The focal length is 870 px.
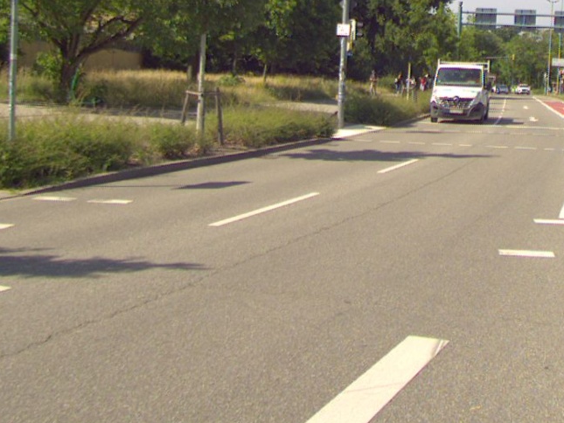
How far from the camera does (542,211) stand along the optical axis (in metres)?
10.1

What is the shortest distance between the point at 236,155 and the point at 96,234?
8083 millimetres

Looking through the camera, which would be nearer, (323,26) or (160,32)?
(160,32)

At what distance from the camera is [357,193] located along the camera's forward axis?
1171 cm

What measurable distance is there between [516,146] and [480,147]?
1.18 meters

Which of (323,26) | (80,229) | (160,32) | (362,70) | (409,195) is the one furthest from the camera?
(362,70)

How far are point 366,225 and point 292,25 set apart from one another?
31539mm

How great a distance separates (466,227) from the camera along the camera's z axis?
8.89m

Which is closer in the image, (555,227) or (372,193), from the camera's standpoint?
(555,227)

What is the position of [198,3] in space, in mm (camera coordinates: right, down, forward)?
(-1566, -3782, 16320)

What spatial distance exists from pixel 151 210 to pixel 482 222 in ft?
12.0

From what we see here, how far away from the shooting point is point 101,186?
11967 mm

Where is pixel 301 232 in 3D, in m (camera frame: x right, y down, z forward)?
(0.21, 0.20, 8.57)

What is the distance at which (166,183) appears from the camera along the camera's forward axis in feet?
40.7

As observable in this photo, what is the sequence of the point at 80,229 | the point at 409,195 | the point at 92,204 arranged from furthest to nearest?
the point at 409,195
the point at 92,204
the point at 80,229

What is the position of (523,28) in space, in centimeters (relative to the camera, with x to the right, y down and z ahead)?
(1996, -1447, 6924)

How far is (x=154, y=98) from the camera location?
29227 mm

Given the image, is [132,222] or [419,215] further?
[419,215]

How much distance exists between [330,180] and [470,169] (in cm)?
325

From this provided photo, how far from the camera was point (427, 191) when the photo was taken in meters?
11.8

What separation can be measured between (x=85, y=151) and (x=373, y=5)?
66939mm

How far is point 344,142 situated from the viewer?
20772 mm

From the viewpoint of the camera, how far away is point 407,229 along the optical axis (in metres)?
8.80
